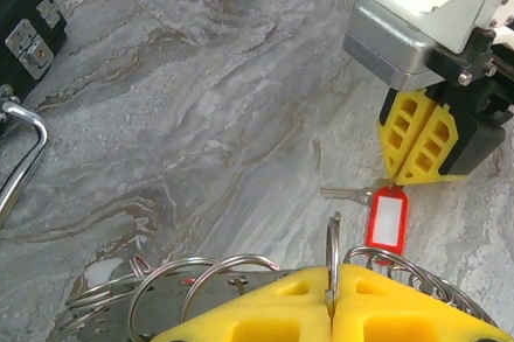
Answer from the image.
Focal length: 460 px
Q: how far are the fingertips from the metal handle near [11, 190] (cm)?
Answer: Around 28.1 cm to the metal handle near [11, 190].
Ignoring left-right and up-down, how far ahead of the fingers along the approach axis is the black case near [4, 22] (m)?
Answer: That'd be 0.241 m.
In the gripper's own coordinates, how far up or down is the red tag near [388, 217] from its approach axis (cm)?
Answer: The TCP, moving up or down in the gripper's own frame to center on the red tag near [388, 217], needs to go 9.9 cm down.
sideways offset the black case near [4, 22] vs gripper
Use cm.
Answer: It's 22.4 cm left.
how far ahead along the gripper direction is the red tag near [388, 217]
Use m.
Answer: Roughly 0.155 m.
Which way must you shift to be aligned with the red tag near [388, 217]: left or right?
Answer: It's right for the red tag near [388, 217].
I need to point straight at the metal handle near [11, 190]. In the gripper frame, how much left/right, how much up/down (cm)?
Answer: Move the gripper 20.2 cm left and 9.3 cm down.
